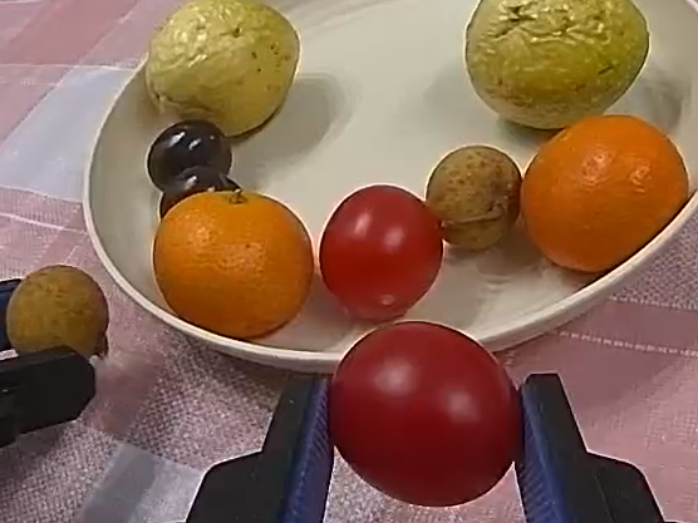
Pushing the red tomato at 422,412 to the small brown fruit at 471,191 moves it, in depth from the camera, farther
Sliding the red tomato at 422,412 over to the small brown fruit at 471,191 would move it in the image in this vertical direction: up.
